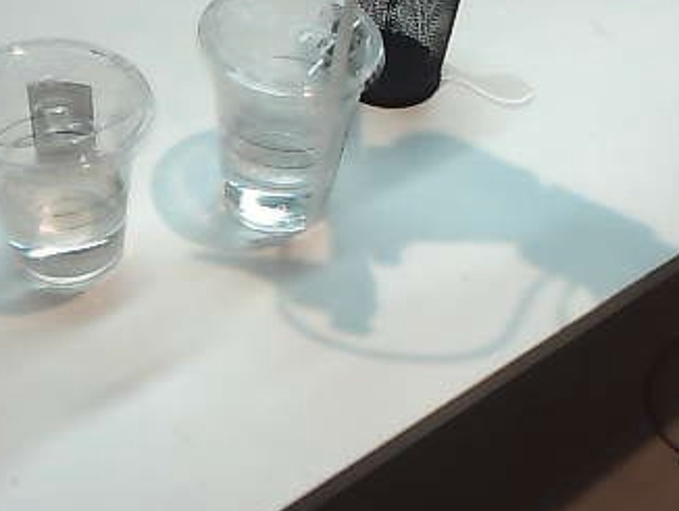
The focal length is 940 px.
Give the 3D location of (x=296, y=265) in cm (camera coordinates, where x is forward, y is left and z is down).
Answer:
(54.9, 2.5, 0.6)

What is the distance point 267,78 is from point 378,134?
13.4 cm

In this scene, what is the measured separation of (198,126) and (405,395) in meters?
0.231

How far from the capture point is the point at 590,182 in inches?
24.66

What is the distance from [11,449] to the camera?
45.6 centimetres

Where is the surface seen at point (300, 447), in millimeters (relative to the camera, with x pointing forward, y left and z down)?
(475, 19, 95)

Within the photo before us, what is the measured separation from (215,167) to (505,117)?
0.685ft

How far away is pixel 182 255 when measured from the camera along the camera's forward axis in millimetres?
544

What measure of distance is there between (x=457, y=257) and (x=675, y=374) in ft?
3.101

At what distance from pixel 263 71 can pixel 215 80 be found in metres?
0.035

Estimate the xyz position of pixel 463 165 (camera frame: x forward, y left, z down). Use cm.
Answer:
(62.1, -8.2, -5.9)

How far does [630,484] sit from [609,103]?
745mm

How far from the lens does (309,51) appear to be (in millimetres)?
517

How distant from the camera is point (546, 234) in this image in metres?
0.590

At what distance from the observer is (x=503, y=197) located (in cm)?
60.7

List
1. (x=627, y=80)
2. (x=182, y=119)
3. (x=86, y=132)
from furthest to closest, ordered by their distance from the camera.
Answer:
(x=627, y=80)
(x=182, y=119)
(x=86, y=132)

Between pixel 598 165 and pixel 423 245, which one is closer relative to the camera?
pixel 423 245

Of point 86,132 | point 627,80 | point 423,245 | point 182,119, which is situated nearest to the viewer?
point 86,132

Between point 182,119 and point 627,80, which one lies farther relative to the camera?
point 627,80

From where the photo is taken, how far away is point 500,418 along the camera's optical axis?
1308 mm

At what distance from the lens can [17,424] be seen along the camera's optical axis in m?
0.465

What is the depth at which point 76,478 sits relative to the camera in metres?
0.450

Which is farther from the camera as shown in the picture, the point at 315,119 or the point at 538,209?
the point at 538,209
